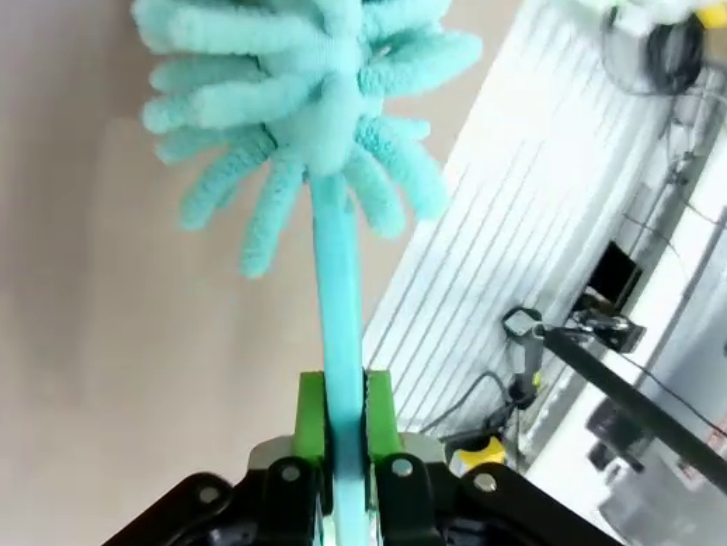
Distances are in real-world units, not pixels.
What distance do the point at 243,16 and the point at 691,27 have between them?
2.232 feet

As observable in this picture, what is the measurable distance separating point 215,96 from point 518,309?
596 mm

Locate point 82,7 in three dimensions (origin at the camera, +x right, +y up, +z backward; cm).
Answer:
(-9.9, 9.5, -14.4)

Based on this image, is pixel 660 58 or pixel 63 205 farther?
pixel 660 58

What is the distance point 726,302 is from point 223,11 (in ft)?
3.230

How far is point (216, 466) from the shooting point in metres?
0.295

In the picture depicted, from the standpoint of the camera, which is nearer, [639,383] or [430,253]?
[430,253]

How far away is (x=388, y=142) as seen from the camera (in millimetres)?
123

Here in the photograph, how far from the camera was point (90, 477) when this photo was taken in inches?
9.70

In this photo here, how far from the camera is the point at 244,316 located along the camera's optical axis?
251 millimetres

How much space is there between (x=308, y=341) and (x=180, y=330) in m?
0.076

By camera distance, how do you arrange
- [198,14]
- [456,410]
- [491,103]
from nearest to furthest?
[198,14], [491,103], [456,410]

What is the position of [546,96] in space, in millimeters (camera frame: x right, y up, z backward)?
(190, 183, -483)

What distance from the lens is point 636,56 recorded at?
20.44 inches

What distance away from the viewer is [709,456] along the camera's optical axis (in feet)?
1.150

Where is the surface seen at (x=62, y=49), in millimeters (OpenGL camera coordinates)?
(-107, 81, -148)

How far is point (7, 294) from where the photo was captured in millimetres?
178

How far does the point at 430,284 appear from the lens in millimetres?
535

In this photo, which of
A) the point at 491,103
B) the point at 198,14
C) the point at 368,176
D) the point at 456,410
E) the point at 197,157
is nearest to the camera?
the point at 198,14

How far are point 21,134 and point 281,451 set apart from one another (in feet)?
0.481

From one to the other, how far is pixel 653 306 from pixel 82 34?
75.2 centimetres

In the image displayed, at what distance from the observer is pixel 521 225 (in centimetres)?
56.3

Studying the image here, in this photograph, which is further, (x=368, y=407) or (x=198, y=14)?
(x=368, y=407)
